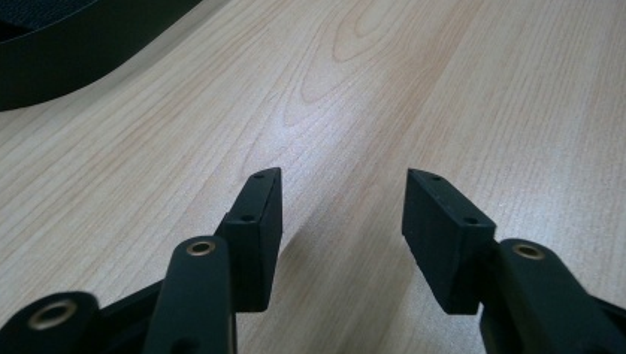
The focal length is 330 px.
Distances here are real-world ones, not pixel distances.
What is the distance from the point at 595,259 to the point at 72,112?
218 mm

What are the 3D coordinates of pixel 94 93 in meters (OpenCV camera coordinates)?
(-0.105, -0.040, 0.155)

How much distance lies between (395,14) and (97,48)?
149 mm

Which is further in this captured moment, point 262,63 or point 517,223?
point 262,63

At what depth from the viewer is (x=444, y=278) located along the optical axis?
7.6 centimetres

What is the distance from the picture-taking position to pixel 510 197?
121 mm

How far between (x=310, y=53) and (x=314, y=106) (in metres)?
0.035

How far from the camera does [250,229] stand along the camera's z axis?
0.072m

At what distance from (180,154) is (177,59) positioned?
6.0 centimetres

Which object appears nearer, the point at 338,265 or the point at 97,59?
the point at 338,265

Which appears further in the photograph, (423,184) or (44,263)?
(44,263)

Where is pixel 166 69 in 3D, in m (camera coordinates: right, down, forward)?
(-0.073, -0.054, 0.161)

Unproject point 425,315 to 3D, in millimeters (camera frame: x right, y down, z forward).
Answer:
(35, 44, 102)

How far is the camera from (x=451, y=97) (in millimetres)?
145

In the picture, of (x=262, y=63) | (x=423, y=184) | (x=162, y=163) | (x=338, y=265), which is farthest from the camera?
(x=262, y=63)

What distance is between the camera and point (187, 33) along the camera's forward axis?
0.173 meters

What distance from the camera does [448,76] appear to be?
151 millimetres

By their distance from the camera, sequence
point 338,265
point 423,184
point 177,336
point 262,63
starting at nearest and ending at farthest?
point 177,336
point 423,184
point 338,265
point 262,63

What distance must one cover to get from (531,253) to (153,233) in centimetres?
11.7

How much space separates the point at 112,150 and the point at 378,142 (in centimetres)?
11.3

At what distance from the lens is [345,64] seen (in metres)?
0.157

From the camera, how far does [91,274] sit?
4.44 inches

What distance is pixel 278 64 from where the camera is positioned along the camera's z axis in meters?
0.159
